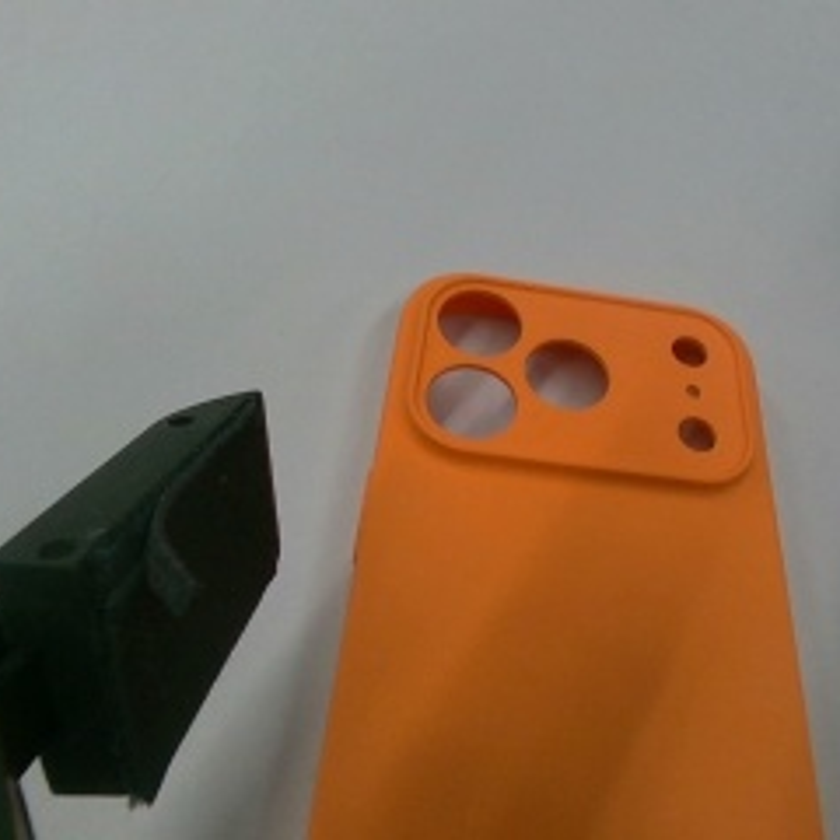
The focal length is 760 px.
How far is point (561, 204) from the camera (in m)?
0.195
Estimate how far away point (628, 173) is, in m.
0.207
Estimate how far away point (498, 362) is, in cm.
14.7
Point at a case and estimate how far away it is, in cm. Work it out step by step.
Pixel: (565, 631)
Edge pixels: (355, 556), (782, 556)
Size in the image = 782 − 355 = 427 px
Physical size ≈ 7.4 cm
Depth = focal length × physical size ÷ size in the image = 760 × 7.4 ÷ 427 = 13.2 cm
